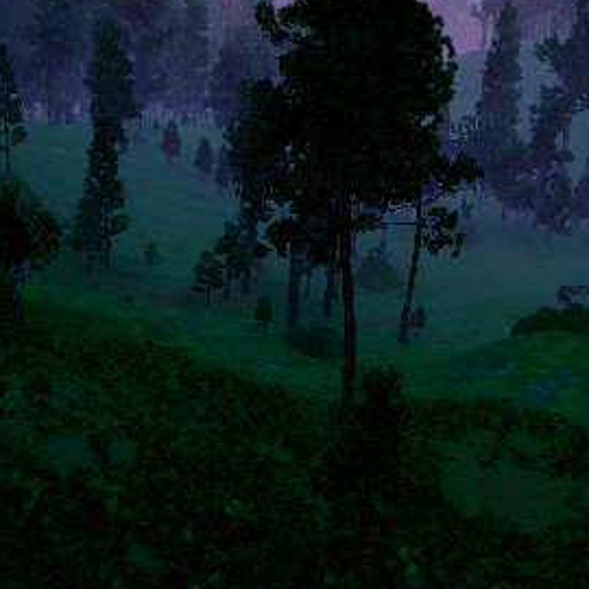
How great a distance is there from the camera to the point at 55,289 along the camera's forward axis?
168 feet

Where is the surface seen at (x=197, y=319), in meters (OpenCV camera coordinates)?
(-9.28, 2.75, 67.80)

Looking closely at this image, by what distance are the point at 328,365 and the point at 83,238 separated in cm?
3834

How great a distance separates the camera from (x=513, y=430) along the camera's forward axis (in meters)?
32.4

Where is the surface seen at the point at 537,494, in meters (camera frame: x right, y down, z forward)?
(9.29, 7.67, 25.48)

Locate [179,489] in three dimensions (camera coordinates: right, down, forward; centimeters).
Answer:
(-274, 470, 1630)

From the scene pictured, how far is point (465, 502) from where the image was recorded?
24461 mm

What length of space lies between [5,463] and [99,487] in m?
2.63

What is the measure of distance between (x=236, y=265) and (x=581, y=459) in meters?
55.0

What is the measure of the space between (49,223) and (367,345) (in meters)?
37.4

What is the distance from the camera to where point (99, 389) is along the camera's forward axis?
26210mm

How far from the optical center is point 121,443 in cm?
1933

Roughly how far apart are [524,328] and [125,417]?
1599 inches

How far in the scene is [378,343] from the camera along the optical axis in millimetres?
71013

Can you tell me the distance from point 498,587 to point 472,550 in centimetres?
640

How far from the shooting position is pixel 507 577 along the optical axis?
1504 cm

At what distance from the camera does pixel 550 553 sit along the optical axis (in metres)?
20.6

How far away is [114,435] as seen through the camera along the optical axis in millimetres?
19852
